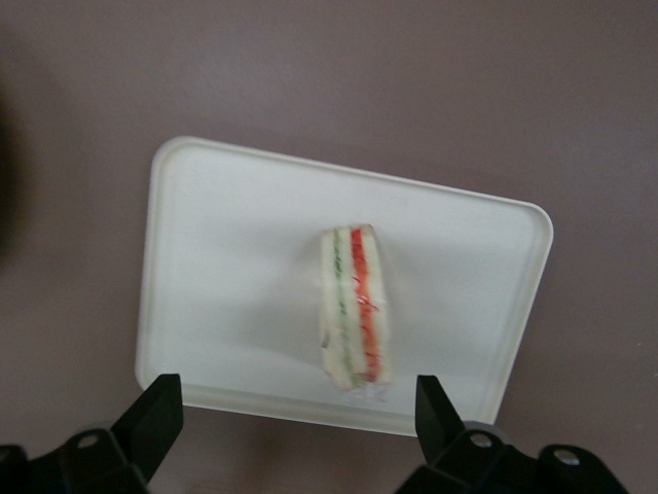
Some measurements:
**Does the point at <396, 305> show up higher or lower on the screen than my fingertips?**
higher

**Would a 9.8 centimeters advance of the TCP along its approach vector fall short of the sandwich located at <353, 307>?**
yep

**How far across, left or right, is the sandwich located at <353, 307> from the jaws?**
right: 3.0 centimeters

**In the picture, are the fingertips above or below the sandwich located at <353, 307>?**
below

